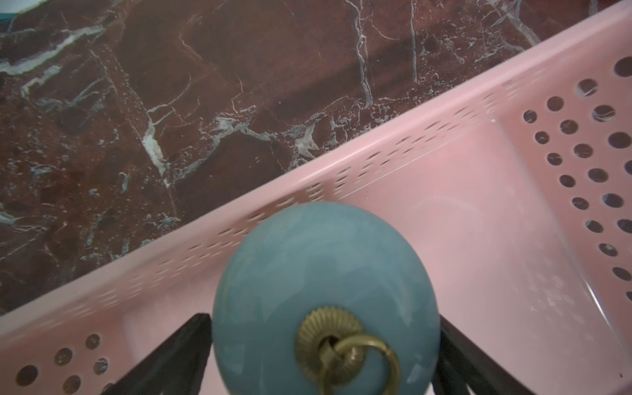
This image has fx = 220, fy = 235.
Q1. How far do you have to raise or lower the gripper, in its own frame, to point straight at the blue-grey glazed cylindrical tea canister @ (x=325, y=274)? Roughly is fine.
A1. 35 millimetres up

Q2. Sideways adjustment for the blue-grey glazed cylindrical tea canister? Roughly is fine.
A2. 3 millimetres right

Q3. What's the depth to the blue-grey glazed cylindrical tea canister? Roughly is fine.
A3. approximately 71 millimetres

